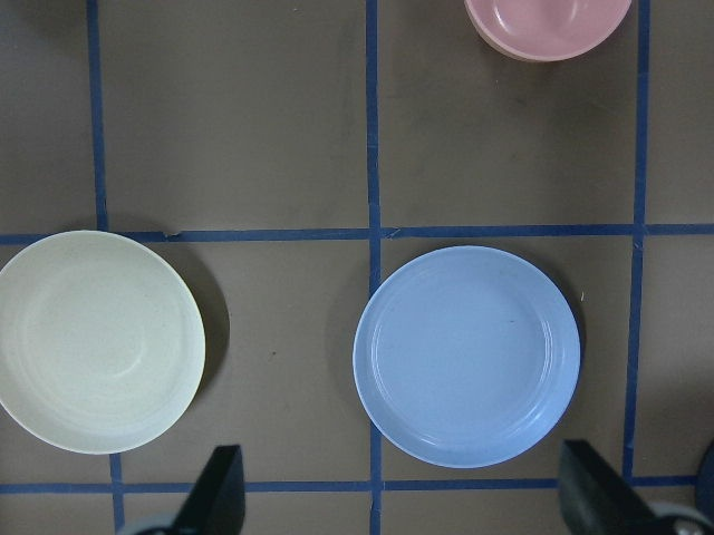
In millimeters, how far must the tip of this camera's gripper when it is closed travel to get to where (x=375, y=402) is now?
318

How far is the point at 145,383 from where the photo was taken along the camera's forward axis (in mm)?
480

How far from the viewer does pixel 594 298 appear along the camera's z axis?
18.77 inches

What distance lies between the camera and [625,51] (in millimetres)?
455

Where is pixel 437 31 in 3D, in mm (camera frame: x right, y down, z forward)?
(69, -207, 454)

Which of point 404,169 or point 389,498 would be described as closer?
point 404,169

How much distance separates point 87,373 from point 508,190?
421mm

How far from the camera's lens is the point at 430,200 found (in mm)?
469

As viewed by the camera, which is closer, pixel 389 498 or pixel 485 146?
pixel 485 146

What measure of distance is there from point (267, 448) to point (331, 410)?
0.072m

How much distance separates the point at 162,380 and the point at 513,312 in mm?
329

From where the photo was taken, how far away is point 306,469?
49.4 centimetres

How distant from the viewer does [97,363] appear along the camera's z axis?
47.9cm

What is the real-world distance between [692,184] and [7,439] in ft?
2.236

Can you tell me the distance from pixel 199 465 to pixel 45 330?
190 mm

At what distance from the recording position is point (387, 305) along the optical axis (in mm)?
464

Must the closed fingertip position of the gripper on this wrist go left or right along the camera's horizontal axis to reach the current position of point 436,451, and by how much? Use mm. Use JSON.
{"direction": "right", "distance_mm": 59}

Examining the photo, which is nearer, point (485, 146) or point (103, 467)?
point (485, 146)

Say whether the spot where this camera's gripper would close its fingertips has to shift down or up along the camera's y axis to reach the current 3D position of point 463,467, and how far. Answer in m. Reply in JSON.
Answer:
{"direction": "down", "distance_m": 0.123}

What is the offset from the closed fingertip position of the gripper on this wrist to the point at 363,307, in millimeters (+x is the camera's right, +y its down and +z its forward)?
(-8, -21, 319)

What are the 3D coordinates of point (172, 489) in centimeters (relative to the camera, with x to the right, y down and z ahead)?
(-17.9, 21.3, 49.7)

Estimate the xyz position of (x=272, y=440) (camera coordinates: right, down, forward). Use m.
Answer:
(-0.082, 0.164, 0.492)

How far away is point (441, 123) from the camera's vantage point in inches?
18.19

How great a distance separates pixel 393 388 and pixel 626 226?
258 millimetres

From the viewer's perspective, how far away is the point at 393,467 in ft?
1.622
